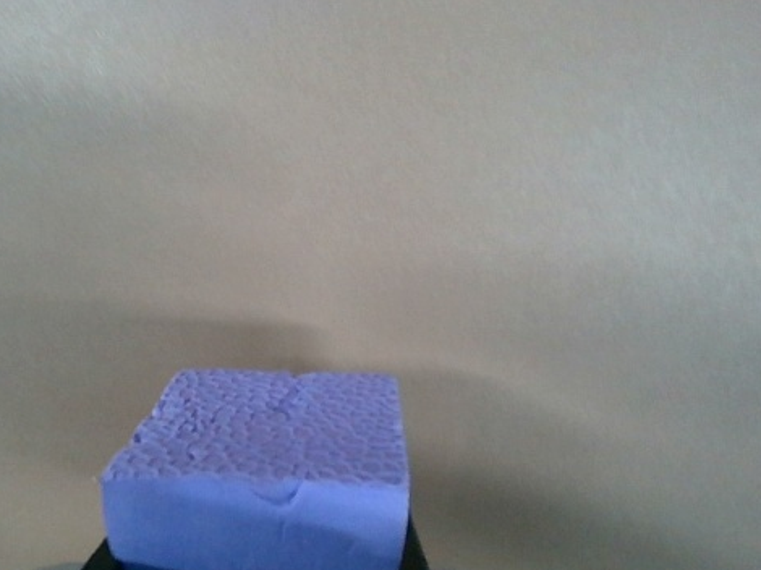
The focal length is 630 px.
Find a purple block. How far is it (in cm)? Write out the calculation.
Position in the image: (255, 496)
Edges: (107, 532), (403, 532)
Apparent size = 403 − 107 = 296 px
Actual size ≈ 5.7 cm
Depth = focal length × actual size / apparent size = 630 × 5.7 / 296 = 12.1 cm
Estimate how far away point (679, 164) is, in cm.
20.1
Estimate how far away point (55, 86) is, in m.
0.209
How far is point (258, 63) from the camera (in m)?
0.203
